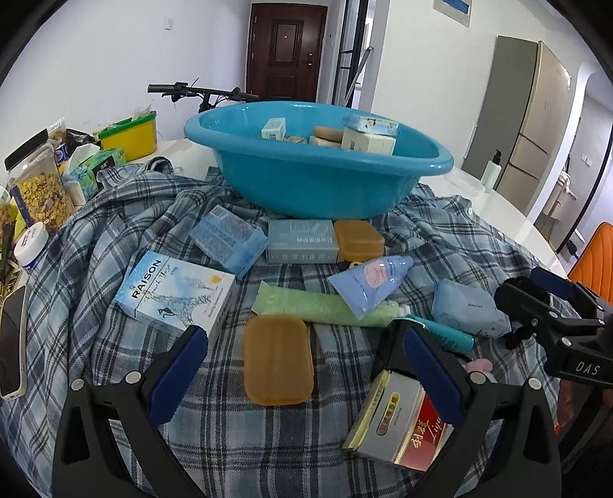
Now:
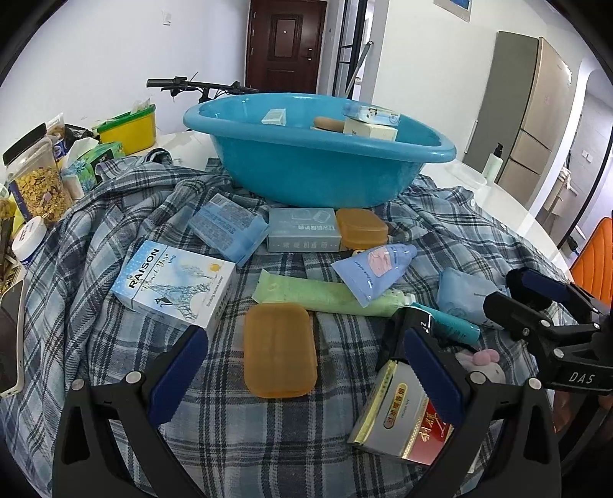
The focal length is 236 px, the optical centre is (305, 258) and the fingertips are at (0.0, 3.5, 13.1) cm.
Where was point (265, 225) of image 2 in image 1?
[264, 237]
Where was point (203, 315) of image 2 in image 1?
[204, 325]
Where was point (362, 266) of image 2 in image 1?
[358, 279]
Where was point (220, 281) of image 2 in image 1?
[220, 293]
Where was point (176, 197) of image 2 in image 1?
[177, 208]
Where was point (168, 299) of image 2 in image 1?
[170, 310]
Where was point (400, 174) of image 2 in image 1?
[398, 185]
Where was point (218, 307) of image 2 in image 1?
[219, 318]
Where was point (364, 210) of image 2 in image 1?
[362, 221]
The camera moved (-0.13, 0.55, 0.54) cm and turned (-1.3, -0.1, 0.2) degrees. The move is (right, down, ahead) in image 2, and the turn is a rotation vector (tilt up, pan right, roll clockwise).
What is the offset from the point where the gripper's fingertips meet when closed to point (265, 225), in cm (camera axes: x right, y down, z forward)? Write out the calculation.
Same point in image 1: (264, 237)
Lens distortion: small
Without the rotation = (264, 237) rotated by (1.3, 0.1, -0.2) degrees = (264, 232)
Disparity in y = 232 - 225 = 7 px, too small to triangulate
Estimated depth ~ 18.2 cm
Right of the camera = (x - centre x) * depth / focal length = (265 - 305) * 18.2 / 236 = -3.1 cm
Down from the camera = (y - centre y) * depth / focal length = (225 - 258) * 18.2 / 236 = -2.5 cm
Offset = (right, down, depth) - fingertips = (-3.1, -2.5, 18.2) - (0.0, 3.5, 13.1) = (-3.1, -6.0, 5.1) cm
Would closing now pinch that exact spot? no
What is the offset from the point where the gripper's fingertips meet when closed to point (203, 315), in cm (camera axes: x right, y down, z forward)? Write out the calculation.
Same point in image 1: (204, 325)
Lens distortion: small
Without the rotation = (204, 325) rotated by (1.3, 0.1, -0.2) degrees = (205, 320)
Disparity in y = 320 - 315 = 5 px, too small to triangulate
Estimated depth ~ 13.5 cm
Right of the camera ~ -6.4 cm
Down from the camera ~ 3.6 cm
Offset = (right, down, depth) - fingertips = (-6.4, 3.6, 13.5) - (0.0, 3.5, 13.1) = (-6.4, 0.1, 0.4) cm
Would closing now pinch that exact spot? no
